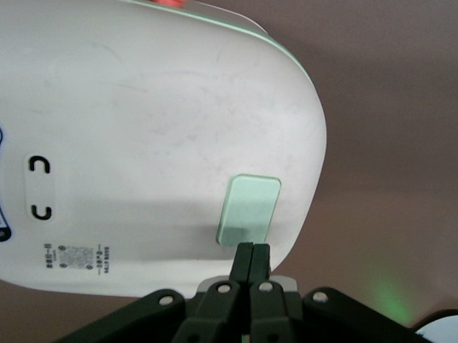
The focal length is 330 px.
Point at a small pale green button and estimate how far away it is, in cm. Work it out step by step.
Pixel: (251, 194)
Edge pixels: (223, 205), (271, 216)
Span in the image = √((271 − 223)² + (216 − 205)²) = 49 px
True span ≈ 2.5 cm
Distance = focal length × true span / span in the image = 330 × 2.5 / 49 = 16.8 cm
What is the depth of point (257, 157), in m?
0.15
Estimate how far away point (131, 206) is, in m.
0.15
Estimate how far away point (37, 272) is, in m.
0.16
